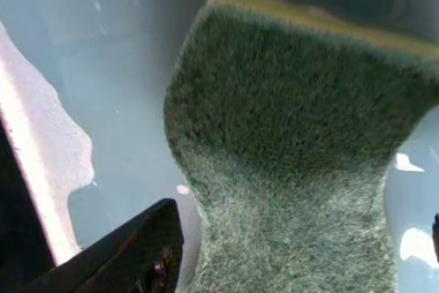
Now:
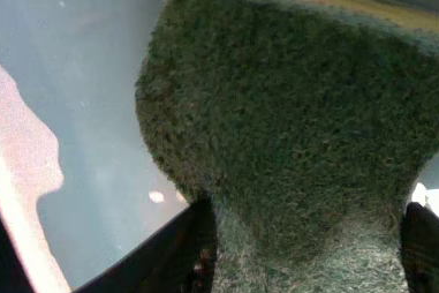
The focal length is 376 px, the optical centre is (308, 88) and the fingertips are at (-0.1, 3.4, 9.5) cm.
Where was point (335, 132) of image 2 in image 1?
[324, 125]
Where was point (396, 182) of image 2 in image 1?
[373, 166]
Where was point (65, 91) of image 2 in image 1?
[98, 100]
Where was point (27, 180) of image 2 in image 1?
[61, 177]
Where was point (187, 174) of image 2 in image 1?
[199, 167]
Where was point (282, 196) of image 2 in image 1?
[284, 178]
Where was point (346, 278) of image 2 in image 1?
[335, 250]
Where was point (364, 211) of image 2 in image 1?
[349, 191]
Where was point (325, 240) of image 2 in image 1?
[318, 215]
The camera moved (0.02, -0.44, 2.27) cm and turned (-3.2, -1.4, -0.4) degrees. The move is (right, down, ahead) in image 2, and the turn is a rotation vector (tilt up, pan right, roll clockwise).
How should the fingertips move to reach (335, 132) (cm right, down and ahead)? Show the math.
Match in image 1: (324, 125)
Lens distortion: small
With the camera's turn undone = (324, 125) rotated by (3.2, 1.4, 0.4) degrees = (333, 104)
Parallax in y = 104 - 132 = -28 px
Pixels from centre = 104 - 88 = 16 px
Depth = (focal length × move down - pixels from centre × move ahead) / parallax = (376 × (-0.44) - 16 × 2.27) / (-28) = (-165.44 - 36.32) / (-28) = -201.76 / (-28) = 7.2 cm
Right of the camera = (x - centre x) × depth / focal length = (335 - 308) × 7.2 / 376 = 0.5 cm
Down from the camera = (y - centre y) × depth / focal length = (132 - 88) × 7.2 / 376 = 0.8 cm
From the fingertips = (right, down, depth) - fingertips = (0.5, 0.8, 7.2) - (-0.1, 3.4, 9.5) = (0.6, -2.6, -2.3) cm
Is that point where the fingertips would close? no
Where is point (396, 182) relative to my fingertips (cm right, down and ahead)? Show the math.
Match in image 1: (373, 166)
Lens distortion: small
With the camera's turn undone = (373, 166) rotated by (3.2, 1.4, 0.4) degrees = (381, 145)
Parallax in y = 145 - 182 = -37 px
Pixels from centre = 145 - 88 = 57 px
Depth = (focal length × move down - pixels from centre × move ahead) / parallax = (376 × (-0.44) - 57 × 2.27) / (-37) = (-165.44 - 129.39) / (-37) = -294.83 / (-37) = 8.0 cm
Right of the camera = (x - centre x) × depth / focal length = (396 - 308) × 8.0 / 376 = 1.9 cm
Down from the camera = (y - centre y) × depth / focal length = (182 - 88) × 8.0 / 376 = 2.0 cm
From the fingertips = (right, down, depth) - fingertips = (1.9, 2.0, 8.0) - (-0.1, 3.4, 9.5) = (2.0, -1.4, -1.5) cm
Is that point where the fingertips would close? no
